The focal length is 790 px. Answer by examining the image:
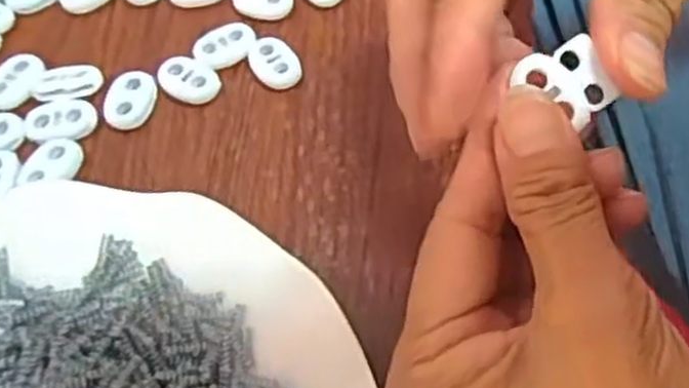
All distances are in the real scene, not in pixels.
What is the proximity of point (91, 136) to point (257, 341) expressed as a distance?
105mm

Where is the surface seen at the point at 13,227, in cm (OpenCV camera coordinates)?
(-9.6, 0.9, 26.5)

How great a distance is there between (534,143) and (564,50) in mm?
27

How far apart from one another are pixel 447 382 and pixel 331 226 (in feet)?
0.330

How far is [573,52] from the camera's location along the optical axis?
18.8 cm

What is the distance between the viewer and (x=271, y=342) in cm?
24.0

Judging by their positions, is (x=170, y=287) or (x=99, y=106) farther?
(x=99, y=106)

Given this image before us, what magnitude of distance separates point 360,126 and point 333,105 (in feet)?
0.045

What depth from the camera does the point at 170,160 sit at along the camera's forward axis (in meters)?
0.292

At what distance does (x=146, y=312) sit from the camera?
0.249 metres

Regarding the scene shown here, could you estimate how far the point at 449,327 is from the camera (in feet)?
0.610

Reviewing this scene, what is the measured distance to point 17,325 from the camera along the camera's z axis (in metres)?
0.251

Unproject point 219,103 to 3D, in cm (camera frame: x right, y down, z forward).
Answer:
(-4.3, -3.3, 29.9)

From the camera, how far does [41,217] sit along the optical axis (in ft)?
0.869

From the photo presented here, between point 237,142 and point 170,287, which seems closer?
point 170,287

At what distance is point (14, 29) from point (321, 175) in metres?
0.133

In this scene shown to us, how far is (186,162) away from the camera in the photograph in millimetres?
290

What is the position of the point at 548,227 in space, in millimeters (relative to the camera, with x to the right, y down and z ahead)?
(45, 8, 171)

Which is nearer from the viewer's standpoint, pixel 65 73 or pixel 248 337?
pixel 248 337

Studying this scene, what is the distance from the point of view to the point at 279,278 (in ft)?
0.803

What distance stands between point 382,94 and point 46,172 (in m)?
0.113
